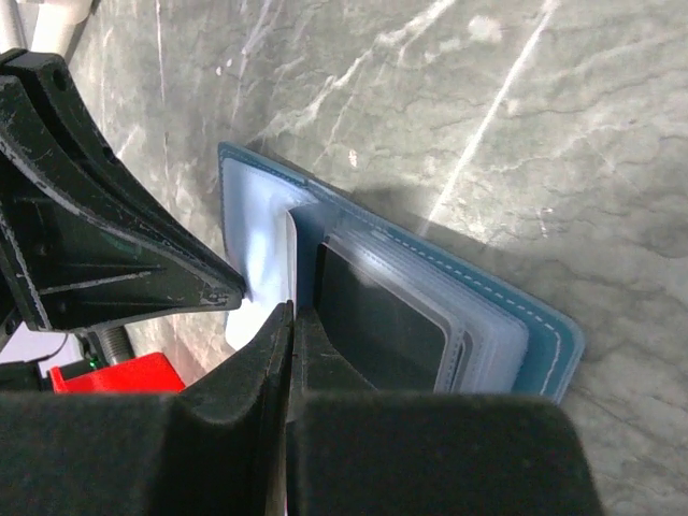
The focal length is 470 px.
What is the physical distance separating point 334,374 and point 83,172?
0.436ft

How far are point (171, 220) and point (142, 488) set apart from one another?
0.174m

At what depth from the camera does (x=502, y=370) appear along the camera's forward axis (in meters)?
0.110

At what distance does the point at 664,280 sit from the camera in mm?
90

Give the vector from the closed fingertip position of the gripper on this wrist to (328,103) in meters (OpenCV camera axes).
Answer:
(0.010, -0.068, 0.003)

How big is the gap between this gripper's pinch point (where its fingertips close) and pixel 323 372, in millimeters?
61

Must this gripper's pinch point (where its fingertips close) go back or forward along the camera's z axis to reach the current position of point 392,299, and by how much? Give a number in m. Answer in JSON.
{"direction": "back", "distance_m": 0.019}

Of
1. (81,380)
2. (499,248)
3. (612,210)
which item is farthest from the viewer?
(81,380)

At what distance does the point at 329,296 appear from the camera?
0.502 ft

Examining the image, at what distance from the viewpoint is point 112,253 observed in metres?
0.182

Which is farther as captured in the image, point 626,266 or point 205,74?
point 205,74

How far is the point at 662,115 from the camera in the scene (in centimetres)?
8.5

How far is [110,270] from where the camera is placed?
185 millimetres

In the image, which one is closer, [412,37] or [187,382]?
[412,37]

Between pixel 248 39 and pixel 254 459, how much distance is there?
16.8 cm

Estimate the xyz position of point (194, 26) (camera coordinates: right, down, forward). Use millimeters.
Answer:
(-70, -108, 211)

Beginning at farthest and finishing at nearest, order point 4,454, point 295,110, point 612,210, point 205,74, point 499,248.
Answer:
1. point 205,74
2. point 295,110
3. point 499,248
4. point 612,210
5. point 4,454

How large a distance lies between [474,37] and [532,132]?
26 mm

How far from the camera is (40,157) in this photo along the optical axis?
0.487ft

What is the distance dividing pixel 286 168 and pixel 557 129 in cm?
10.1

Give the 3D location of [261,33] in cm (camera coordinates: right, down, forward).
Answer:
(-3.1, -8.4, 17.1)

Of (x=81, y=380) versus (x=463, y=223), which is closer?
(x=463, y=223)

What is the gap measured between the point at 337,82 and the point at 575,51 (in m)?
0.073

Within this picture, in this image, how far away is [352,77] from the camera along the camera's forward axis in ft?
0.462

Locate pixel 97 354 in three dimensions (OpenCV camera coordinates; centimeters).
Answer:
(-31.7, 12.3, 57.7)

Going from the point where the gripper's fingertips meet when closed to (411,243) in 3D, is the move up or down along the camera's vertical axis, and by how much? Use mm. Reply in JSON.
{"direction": "up", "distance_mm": 22}

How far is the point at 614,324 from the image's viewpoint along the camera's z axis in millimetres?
99
